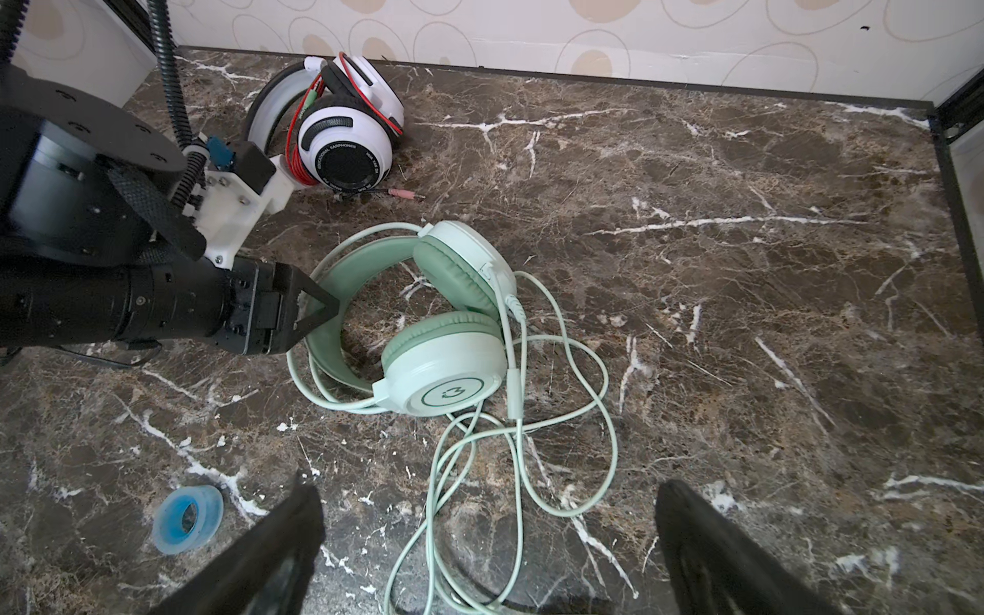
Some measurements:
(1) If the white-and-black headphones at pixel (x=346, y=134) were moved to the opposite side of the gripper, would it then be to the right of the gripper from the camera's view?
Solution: yes
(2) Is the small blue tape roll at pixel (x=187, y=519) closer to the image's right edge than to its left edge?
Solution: no
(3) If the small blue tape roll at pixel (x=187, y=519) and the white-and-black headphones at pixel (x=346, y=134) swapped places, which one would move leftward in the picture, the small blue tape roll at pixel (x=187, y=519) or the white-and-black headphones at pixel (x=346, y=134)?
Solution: the white-and-black headphones
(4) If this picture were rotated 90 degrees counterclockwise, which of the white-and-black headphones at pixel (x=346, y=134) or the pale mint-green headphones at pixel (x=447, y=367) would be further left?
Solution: the white-and-black headphones
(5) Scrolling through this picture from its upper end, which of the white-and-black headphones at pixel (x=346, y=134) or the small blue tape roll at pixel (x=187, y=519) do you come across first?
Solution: the white-and-black headphones
